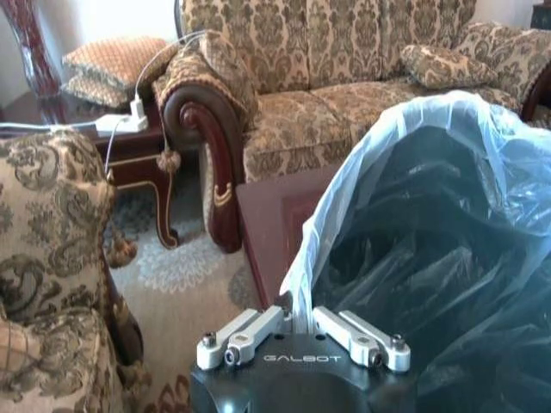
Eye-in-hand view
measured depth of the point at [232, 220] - 4.4 feet.
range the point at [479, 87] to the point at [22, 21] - 8.3 feet.
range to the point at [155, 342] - 3.7 feet.
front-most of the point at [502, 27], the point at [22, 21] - The point at [22, 21].
